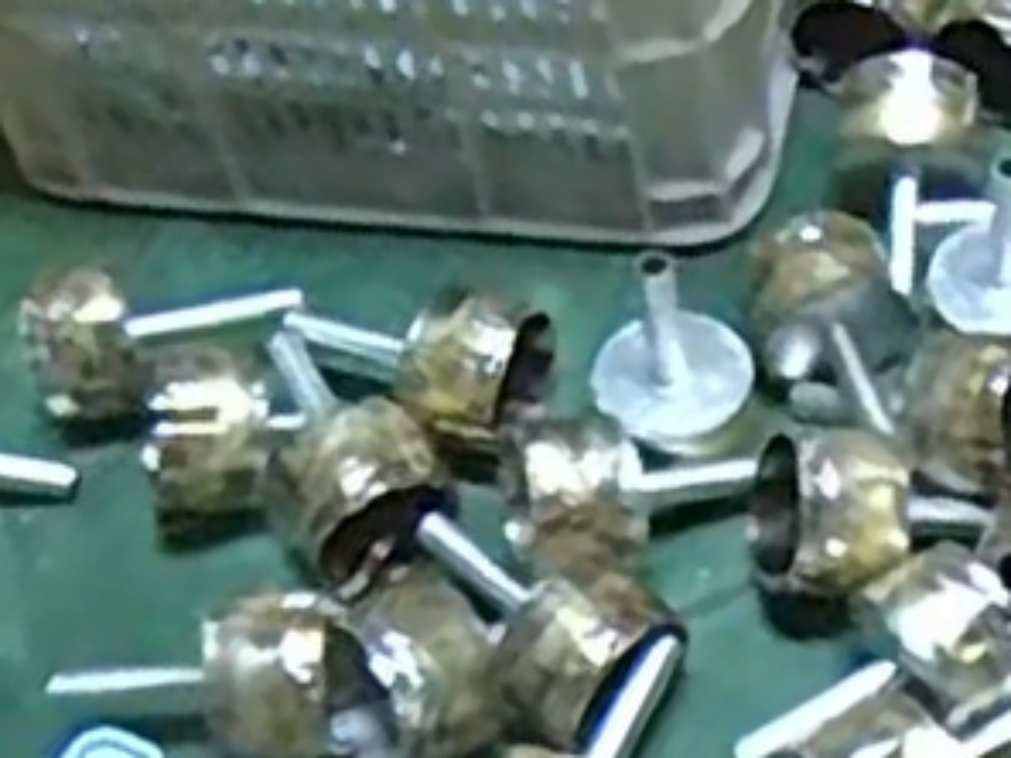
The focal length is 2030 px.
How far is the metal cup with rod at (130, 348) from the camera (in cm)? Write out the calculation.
Edge pixels: (36, 386), (298, 291)
True span: about 11.4 cm
Span in the image = sqrt((298 - 36)^2 + (386 - 291)^2) = 279 px
Distance from the camera = focal length * true span / span in the image = 2030 * 11.4 / 279 = 82.9 cm
